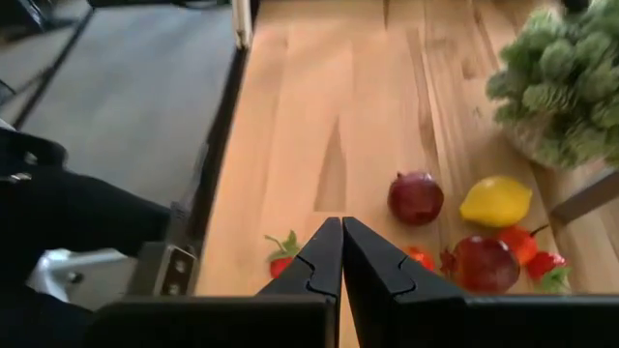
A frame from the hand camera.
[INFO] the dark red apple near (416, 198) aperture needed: 0.045 m
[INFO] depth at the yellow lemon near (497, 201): 0.250 m
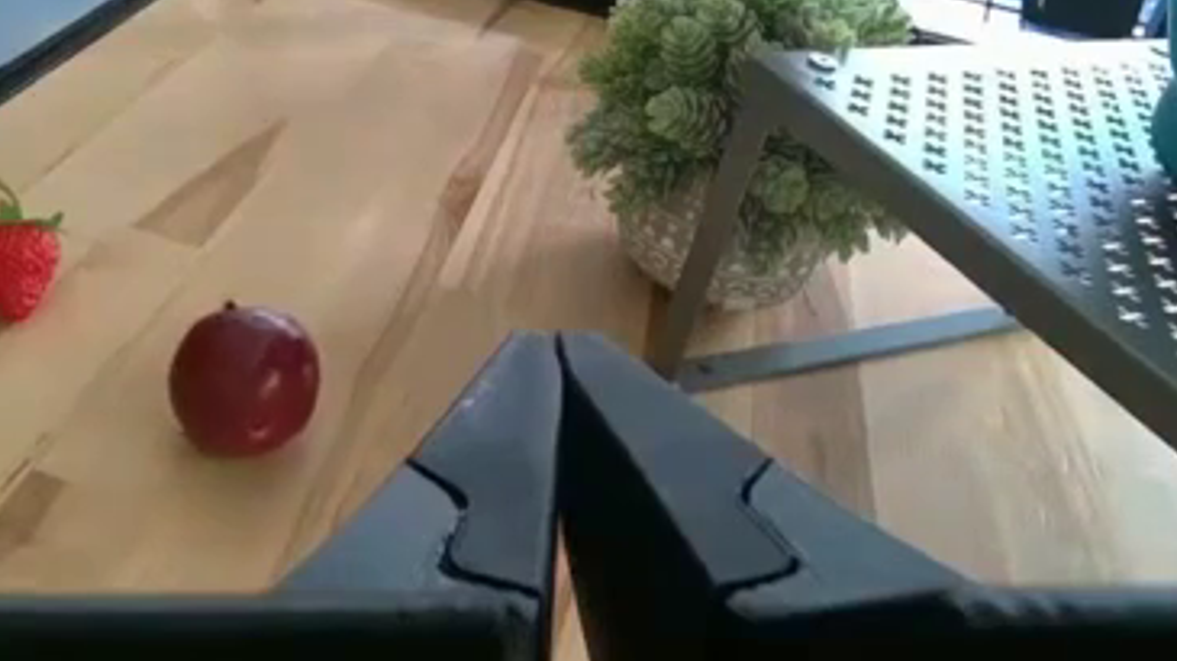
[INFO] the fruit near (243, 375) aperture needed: 0.044 m
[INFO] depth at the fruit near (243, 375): 0.317 m
